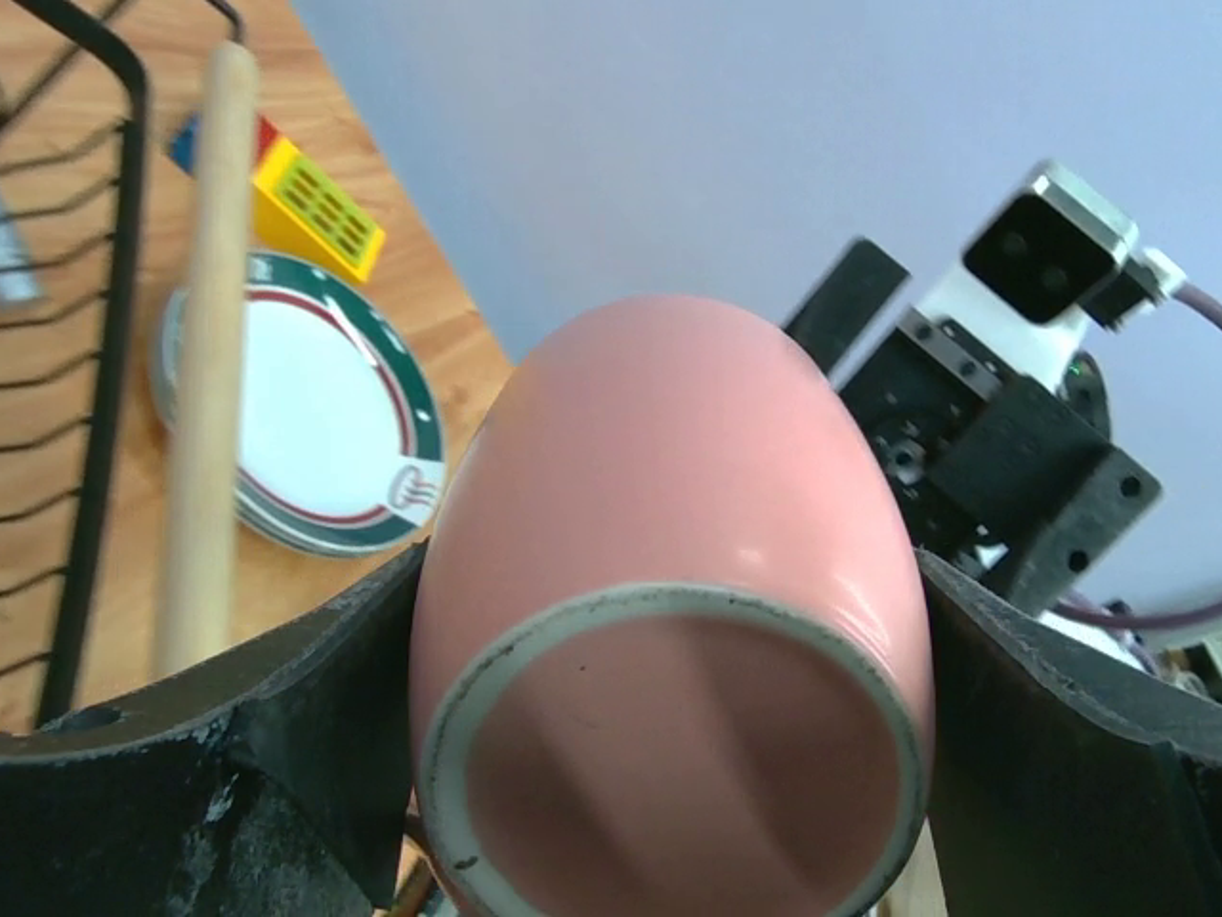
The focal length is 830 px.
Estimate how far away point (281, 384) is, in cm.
51.1
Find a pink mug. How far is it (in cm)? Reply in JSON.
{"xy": [674, 705], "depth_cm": 8.8}
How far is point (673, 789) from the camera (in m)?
0.092
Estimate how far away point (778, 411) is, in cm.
11.1
